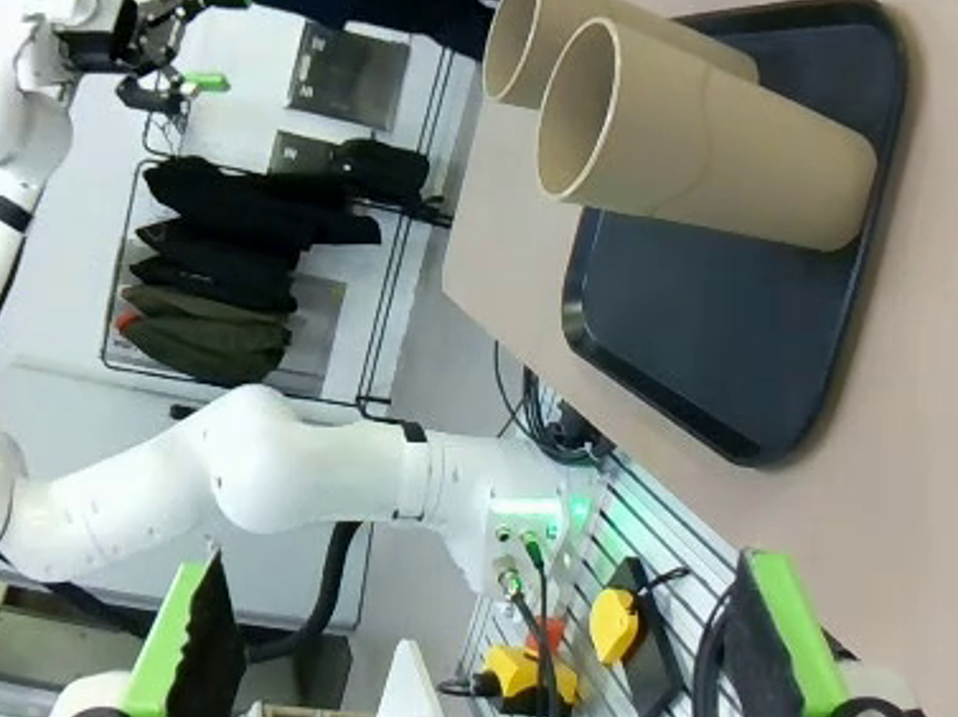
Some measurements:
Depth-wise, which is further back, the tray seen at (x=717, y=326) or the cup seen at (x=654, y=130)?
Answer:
The tray
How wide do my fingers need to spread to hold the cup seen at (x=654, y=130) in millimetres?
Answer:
73 mm
